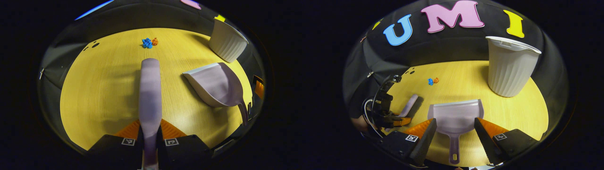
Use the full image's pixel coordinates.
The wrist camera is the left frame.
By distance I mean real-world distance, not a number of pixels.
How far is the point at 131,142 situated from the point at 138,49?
10.90 inches

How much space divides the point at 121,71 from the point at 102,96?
0.09 meters

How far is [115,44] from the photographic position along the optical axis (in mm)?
262

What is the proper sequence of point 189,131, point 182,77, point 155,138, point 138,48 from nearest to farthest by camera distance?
point 155,138 → point 189,131 → point 182,77 → point 138,48

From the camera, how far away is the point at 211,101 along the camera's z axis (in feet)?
0.41

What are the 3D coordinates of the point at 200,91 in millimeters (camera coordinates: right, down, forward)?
(113, 12, 144)

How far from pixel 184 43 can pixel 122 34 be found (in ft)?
1.11

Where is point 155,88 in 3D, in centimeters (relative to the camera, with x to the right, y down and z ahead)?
(0.7, 0.4, 11.9)

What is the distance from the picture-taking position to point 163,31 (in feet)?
1.03

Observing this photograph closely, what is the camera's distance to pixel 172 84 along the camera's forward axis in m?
0.17

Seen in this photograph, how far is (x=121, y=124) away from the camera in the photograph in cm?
13.0

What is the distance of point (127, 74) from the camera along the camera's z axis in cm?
18.5

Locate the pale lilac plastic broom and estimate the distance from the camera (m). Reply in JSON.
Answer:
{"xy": [149, 91], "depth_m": 0.116}

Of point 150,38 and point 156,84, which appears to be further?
point 150,38

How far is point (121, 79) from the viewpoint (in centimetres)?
17.8

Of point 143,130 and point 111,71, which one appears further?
point 111,71

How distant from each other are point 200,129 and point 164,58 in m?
0.24

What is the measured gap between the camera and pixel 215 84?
0.16m
